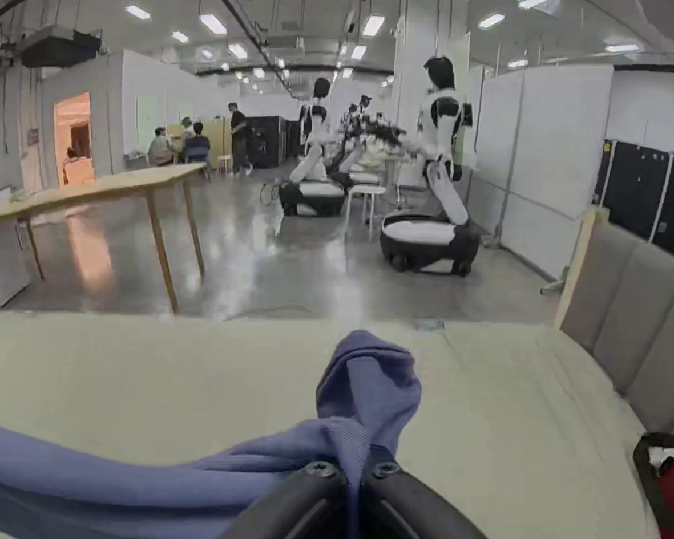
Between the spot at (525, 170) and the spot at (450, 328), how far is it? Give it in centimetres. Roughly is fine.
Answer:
Roughly 237 centimetres in a straight line.
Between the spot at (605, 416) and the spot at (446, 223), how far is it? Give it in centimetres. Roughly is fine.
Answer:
Roughly 187 centimetres in a straight line.
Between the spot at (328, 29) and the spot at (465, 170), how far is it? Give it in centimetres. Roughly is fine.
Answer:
Roughly 554 centimetres in a straight line.
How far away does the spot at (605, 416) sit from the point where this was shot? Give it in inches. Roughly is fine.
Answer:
About 18 inches.
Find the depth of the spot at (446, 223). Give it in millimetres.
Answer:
Looks like 2219 millimetres.
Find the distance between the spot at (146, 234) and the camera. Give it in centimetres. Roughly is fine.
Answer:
Around 326 centimetres.
